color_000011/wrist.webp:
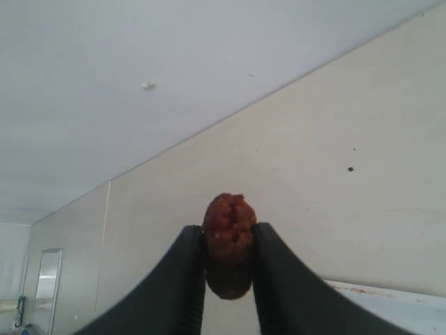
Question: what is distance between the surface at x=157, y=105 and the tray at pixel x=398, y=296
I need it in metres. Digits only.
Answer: 0.332

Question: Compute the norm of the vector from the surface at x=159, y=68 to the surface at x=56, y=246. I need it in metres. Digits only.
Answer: 1.019

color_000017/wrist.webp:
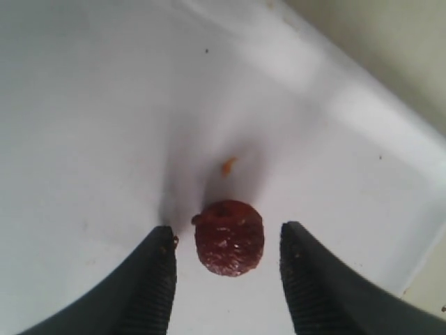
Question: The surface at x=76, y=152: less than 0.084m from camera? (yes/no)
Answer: No

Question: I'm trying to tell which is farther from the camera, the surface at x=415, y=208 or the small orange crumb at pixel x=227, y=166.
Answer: surface at x=415, y=208

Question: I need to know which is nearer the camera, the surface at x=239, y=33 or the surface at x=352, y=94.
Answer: surface at x=239, y=33

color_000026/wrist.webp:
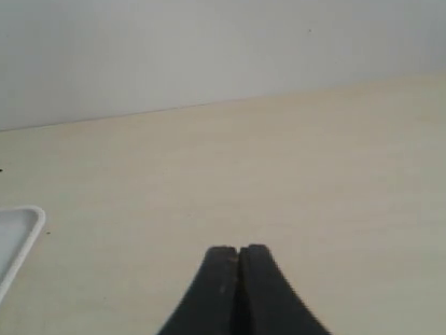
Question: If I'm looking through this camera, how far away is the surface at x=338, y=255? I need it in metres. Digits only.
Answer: 0.421

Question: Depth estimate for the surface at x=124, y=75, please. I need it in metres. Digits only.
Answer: 0.681

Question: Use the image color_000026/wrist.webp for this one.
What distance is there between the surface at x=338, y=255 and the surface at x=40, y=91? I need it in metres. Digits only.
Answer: 0.457

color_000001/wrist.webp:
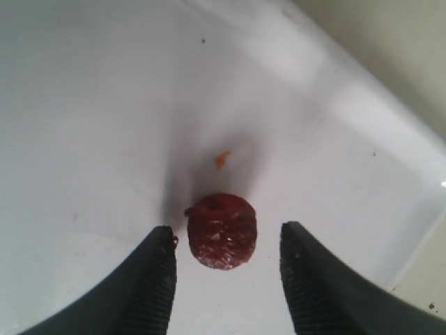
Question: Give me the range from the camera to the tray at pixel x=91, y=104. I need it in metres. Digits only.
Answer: 0.102

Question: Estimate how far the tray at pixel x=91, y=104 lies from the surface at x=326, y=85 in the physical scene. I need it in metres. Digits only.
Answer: 0.090

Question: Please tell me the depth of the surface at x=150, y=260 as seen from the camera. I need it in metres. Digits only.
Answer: 0.091

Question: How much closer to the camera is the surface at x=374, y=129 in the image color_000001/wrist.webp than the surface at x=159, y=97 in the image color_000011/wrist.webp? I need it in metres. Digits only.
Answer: 0.261

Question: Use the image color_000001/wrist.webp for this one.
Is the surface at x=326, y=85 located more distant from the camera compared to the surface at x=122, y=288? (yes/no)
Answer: Yes

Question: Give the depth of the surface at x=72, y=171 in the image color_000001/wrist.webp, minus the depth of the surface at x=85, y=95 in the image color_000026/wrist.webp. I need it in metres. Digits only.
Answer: -0.587

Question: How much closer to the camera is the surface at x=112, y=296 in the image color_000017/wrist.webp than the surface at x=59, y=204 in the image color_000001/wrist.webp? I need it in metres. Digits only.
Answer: 0.037

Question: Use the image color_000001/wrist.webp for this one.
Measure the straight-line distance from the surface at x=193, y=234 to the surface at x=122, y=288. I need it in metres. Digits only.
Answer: 0.041

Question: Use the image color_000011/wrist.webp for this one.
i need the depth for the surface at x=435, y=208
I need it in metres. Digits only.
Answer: 0.243

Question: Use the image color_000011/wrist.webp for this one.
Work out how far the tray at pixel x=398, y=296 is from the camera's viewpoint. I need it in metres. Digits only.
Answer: 0.247

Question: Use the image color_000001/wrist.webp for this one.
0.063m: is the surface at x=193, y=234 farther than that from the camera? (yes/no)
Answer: Yes

